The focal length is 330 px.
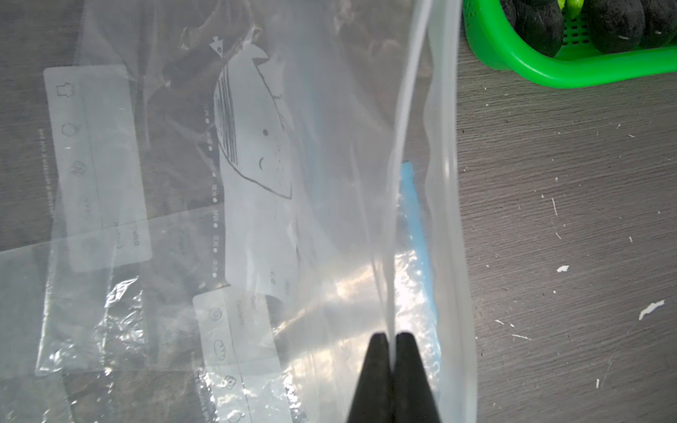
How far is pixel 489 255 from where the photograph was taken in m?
0.289

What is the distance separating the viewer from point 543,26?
8.48 inches

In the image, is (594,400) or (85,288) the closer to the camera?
(85,288)

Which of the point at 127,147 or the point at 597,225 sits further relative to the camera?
the point at 597,225

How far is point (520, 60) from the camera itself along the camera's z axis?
0.583ft

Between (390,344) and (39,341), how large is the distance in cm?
28.8

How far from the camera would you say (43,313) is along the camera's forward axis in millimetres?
271

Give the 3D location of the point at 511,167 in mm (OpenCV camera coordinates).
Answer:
(161, -38, 282)

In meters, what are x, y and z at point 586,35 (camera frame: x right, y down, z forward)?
(0.233, -0.154, 0.262)

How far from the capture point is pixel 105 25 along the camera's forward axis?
0.255m

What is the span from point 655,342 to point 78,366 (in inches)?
19.87

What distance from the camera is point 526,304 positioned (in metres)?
0.295

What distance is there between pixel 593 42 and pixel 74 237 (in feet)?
1.473

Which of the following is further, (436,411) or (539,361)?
(539,361)

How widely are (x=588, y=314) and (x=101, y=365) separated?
0.411 metres

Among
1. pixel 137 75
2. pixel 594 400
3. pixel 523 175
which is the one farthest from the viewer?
pixel 594 400

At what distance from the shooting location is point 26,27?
25.3cm

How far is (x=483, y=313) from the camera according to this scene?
29.4 centimetres

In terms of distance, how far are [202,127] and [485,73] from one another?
0.242m

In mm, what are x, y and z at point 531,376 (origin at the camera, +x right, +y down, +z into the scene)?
(182, 144, 303)

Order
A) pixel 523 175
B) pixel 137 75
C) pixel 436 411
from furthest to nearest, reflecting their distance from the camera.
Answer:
pixel 523 175
pixel 137 75
pixel 436 411

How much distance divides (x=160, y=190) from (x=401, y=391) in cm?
24.6

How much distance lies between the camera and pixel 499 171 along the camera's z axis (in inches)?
11.07
